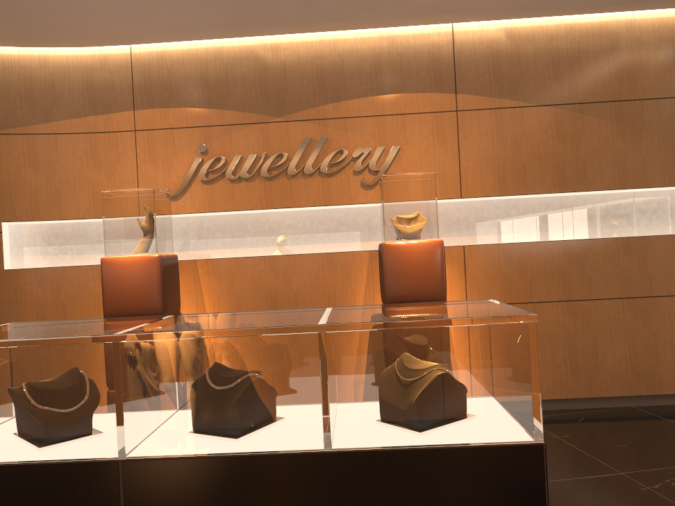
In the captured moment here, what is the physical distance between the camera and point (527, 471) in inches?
70.2

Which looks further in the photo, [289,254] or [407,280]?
[289,254]

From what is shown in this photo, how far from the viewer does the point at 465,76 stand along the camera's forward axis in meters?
5.26

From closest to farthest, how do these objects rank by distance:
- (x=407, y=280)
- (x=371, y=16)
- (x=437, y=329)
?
(x=437, y=329) → (x=407, y=280) → (x=371, y=16)

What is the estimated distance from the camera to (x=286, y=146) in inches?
209

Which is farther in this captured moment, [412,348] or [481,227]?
[481,227]

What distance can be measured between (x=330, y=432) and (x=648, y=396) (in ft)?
14.5

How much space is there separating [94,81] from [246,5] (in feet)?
5.48

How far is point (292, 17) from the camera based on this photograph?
15.9 feet

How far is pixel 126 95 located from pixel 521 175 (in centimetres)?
348

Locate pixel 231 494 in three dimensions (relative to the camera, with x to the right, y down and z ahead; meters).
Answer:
(-0.31, 0.71, 1.81)

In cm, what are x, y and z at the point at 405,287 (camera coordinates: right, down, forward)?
(49, 25, 446)

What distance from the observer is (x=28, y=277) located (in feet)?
17.2

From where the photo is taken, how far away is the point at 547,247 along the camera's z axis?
5240 millimetres

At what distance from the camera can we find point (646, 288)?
521cm

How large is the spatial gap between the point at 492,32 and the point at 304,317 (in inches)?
161

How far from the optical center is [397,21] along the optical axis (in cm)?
506

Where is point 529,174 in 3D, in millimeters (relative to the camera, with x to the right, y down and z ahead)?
(1629, -666, 5248)

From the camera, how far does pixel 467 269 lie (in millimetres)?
5261

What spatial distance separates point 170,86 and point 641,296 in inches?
173

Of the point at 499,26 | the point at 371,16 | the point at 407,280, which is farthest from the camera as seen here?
the point at 499,26

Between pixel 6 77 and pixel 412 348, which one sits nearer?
pixel 412 348

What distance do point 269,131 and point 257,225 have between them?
2.67 feet
